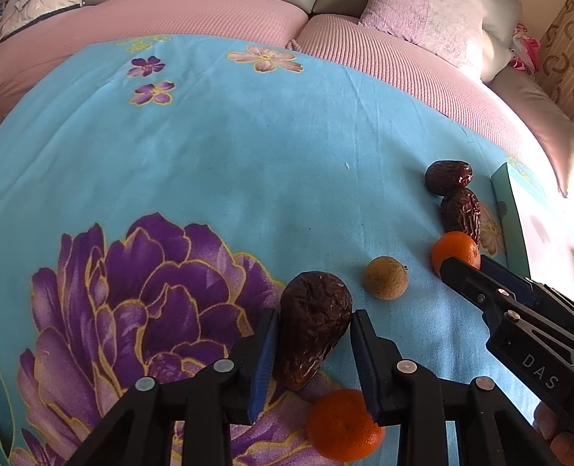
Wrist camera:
Input: Does the blue floral cloth located at column 221, row 157 appear deeper in the image than pixel column 124, row 67? Answer yes or no.
Output: no
Input: What depth does the camera see the dark wrinkled date located at column 314, row 331 at in cm?
Output: 10.2
Input: Tell me the distance between the camera and the small orange located at column 344, row 424. Report lengths in cm.
Output: 8.5
Input: Which is nearest the camera out of pixel column 479, row 346 and pixel column 384, row 119?
Output: pixel column 479, row 346
Input: Between pixel column 274, row 27 and pixel column 447, row 188, which is further from where the shot was taken?
Output: pixel column 274, row 27
Input: Calculate the distance from the small orange located at column 344, row 424 to the dark wrinkled date located at column 314, row 331. Report lengths in cm.
Output: 4.3
Input: Which is closest to the camera between pixel column 423, row 144 and pixel column 403, row 189?
Output: pixel column 403, row 189
